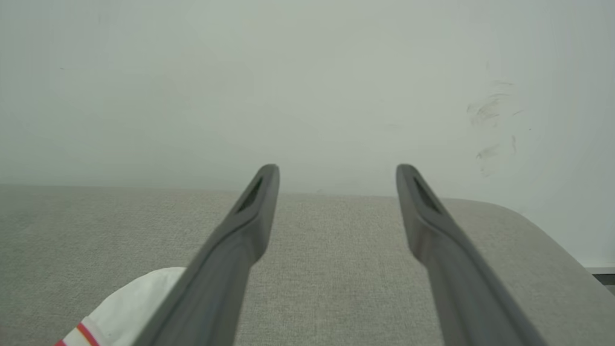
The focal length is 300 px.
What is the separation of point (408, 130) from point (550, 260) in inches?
13.03

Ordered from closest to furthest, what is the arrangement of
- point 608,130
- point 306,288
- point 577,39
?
point 306,288
point 577,39
point 608,130

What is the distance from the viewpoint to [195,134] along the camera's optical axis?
62.0cm

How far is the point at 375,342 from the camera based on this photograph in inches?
9.39

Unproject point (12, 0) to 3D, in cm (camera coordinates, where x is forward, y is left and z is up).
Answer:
(53.7, 54.5, 31.8)

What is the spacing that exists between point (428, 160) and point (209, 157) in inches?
18.19

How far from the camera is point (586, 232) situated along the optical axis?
66.2 centimetres

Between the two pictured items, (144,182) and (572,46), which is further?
(144,182)

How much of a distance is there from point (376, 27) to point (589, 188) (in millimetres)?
616

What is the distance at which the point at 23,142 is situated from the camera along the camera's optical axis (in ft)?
2.16

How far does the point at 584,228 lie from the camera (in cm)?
65.8

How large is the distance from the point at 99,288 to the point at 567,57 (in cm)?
79.2

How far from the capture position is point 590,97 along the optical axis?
1.734 ft

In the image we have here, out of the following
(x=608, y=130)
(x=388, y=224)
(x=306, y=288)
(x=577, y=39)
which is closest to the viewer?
(x=306, y=288)

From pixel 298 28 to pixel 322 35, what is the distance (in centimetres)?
4.7

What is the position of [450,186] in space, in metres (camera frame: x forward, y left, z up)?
(0.628, -0.316, -0.029)

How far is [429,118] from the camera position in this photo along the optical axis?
0.57 meters

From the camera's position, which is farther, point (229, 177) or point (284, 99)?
point (229, 177)

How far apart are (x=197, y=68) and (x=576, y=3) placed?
0.71m

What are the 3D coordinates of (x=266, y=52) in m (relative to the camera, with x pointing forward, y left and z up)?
(0.542, 0.076, 0.224)

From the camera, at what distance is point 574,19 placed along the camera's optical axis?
0.47 meters

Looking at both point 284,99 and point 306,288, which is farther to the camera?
point 284,99

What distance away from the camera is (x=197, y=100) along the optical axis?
1.933 ft
